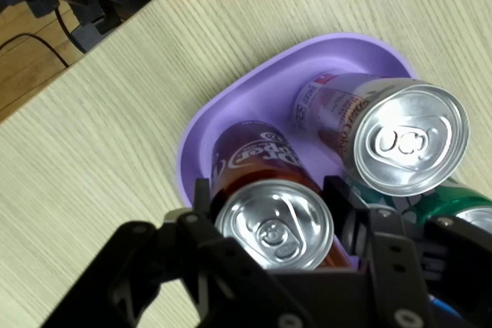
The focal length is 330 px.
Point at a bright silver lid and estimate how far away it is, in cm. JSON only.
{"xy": [275, 217], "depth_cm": 14.6}
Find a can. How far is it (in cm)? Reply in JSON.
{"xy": [388, 121], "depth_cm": 15.5}
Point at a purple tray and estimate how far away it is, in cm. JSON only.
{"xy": [259, 97], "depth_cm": 25.5}
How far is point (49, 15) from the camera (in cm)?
90.6
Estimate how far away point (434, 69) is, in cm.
25.0
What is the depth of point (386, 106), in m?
0.15
